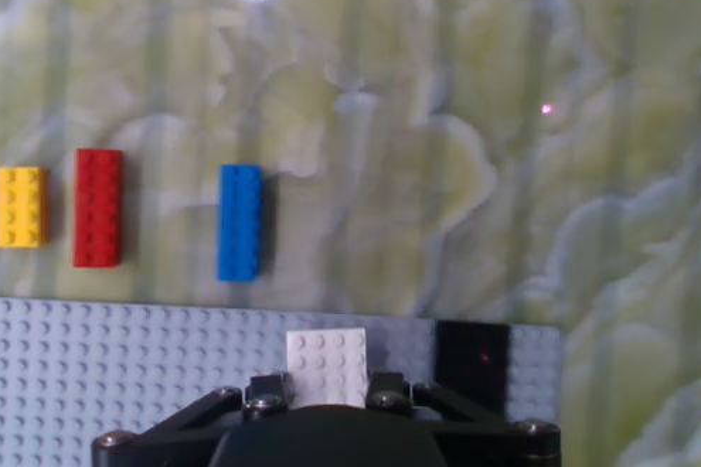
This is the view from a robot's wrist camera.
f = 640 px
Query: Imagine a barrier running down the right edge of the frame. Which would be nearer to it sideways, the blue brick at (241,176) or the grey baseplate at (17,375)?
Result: The blue brick
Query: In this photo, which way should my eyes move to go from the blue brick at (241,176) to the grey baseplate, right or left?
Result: Left
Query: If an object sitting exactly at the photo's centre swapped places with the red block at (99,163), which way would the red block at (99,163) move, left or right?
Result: Right
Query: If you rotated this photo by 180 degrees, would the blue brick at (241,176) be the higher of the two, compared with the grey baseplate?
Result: No
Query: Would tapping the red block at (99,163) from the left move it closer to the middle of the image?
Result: Yes
